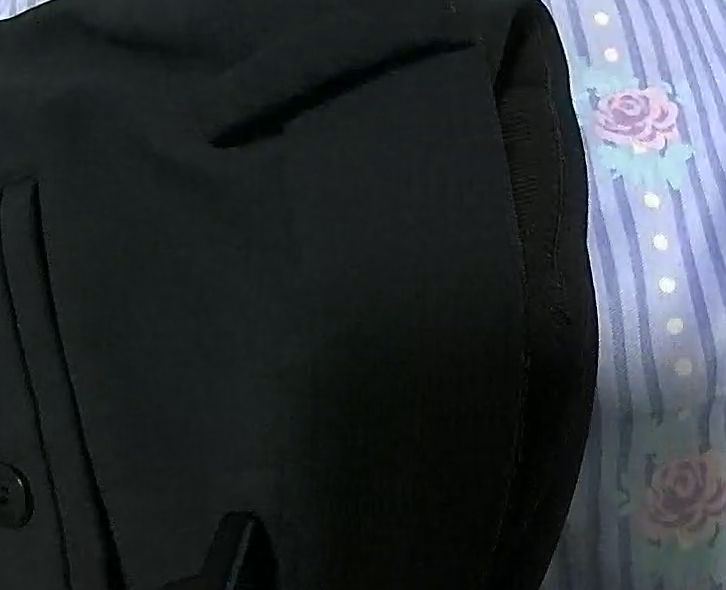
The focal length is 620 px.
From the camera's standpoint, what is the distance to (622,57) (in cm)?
13.6

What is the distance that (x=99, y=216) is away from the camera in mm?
157

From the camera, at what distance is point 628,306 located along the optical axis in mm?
123

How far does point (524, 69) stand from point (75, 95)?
129 mm

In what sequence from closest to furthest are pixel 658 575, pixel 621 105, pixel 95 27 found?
pixel 658 575, pixel 621 105, pixel 95 27

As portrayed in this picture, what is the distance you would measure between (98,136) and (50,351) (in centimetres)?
6.3

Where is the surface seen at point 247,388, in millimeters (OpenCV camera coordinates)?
(-25, 20, 134)

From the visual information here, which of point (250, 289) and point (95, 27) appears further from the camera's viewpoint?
point (95, 27)

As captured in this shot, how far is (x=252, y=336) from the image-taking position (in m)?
0.137

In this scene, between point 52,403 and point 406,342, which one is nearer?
point 406,342

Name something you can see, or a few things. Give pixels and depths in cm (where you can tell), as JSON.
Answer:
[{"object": "button", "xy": [5, 489]}, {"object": "pants", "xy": [157, 237], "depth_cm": 15.3}]

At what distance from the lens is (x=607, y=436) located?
11.5 centimetres

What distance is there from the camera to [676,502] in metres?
0.110

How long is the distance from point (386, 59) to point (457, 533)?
0.110m

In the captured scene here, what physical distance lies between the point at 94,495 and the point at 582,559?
11.6cm

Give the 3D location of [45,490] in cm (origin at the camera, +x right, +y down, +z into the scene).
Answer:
(-8.4, 5.0, 14.2)

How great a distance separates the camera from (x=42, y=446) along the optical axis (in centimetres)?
14.5

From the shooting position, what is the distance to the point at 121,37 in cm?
17.0
